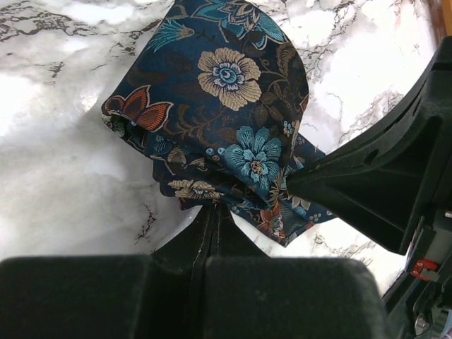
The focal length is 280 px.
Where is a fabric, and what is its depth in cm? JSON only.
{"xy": [210, 100], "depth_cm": 10.2}
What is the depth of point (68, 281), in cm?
3.2
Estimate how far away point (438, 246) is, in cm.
11.7
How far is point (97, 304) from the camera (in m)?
0.030
